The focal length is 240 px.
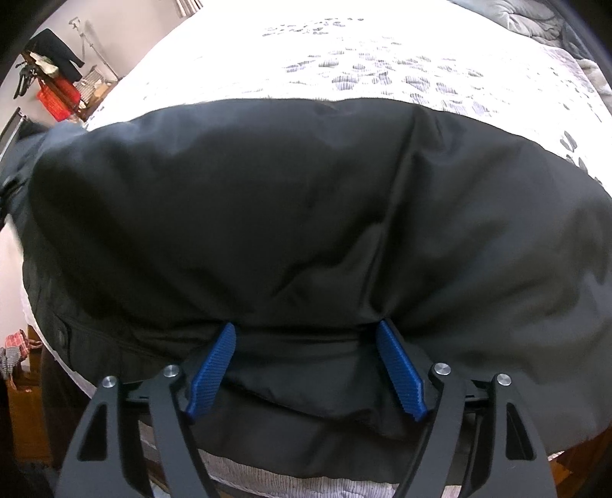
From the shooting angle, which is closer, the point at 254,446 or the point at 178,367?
the point at 178,367

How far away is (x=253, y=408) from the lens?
0.102 metres

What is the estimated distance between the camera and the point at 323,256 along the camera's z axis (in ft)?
0.321

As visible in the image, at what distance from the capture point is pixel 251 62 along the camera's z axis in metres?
0.217

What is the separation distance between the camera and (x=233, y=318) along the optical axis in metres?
0.108

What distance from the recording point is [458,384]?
61mm

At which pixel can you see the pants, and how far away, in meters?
(306, 214), 0.093 meters

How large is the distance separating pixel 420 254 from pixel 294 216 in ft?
0.179

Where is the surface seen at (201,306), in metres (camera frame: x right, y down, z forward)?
(-0.049, 0.021, 0.105)

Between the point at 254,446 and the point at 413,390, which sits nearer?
the point at 413,390

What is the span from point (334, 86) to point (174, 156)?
165 millimetres

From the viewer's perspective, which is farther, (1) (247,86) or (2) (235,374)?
(1) (247,86)

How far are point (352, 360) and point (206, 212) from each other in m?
0.091

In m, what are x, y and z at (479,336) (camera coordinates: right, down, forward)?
(0.080, 0.034, 0.084)

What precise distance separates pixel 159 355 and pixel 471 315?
16.3 cm

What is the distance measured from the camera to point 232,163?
3.34 inches

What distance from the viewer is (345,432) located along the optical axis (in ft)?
0.304

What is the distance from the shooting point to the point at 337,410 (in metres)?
0.089

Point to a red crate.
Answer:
[55, 100]
